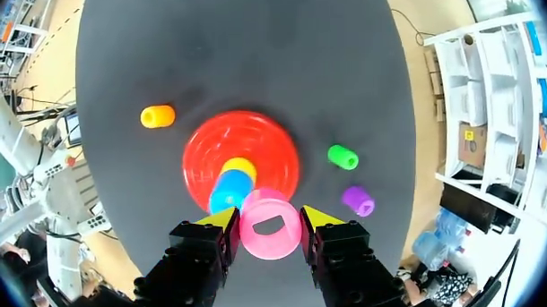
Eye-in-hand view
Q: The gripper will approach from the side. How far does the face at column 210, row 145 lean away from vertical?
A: approximately 86°
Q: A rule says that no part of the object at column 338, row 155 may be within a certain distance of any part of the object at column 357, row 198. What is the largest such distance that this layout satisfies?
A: approximately 0.057 metres
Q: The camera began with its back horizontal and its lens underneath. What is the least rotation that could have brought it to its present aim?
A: approximately 13°
